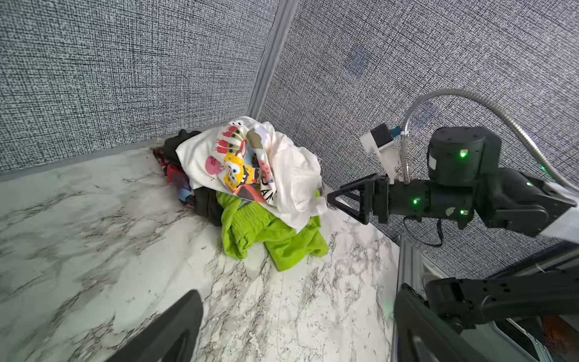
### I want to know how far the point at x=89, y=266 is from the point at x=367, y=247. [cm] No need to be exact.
Estimated: 60 centimetres.

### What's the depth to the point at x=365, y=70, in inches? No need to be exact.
Depth: 24 inches.

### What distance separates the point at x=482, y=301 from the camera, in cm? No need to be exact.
The camera is 37 centimetres from the point at x=482, y=301.

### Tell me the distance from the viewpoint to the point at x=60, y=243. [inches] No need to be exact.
12 inches from the camera.

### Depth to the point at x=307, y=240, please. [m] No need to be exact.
0.46 metres.

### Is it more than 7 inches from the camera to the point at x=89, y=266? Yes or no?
Yes.

